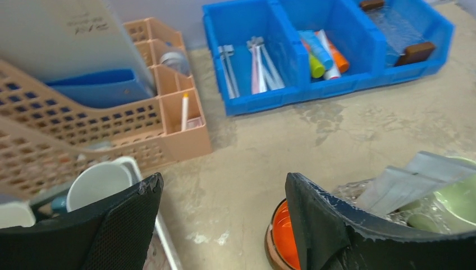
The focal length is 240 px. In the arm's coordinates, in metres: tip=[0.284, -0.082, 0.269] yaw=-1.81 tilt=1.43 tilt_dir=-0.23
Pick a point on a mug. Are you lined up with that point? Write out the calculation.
Mug: pixel (109, 176)
Going straight down, the gripper lands at: (241, 250)
Offset right in the image: about -0.180 m
Offset up in the image: about 0.078 m
Image right, in the arm's axes = (cos(yaw), sin(yaw)) = (cos(-1.81), sin(-1.81)) = (-0.237, -0.972)
Image up, in the arm's axes = (-sin(yaw), cos(yaw)) = (0.972, -0.237)
Move = offset right * image right + offset up * image up = -0.180 * (-0.237, -0.972) + 0.078 * (0.972, -0.237) = (0.118, 0.156) m
New position = tip + move = (0.284, -0.082) + (0.118, 0.156) = (0.402, 0.074) m
Distance to move = sqrt(0.118^2 + 0.156^2) = 0.196 m
Lined up (within 0.02 m)? 0.196 >= 0.02, so no
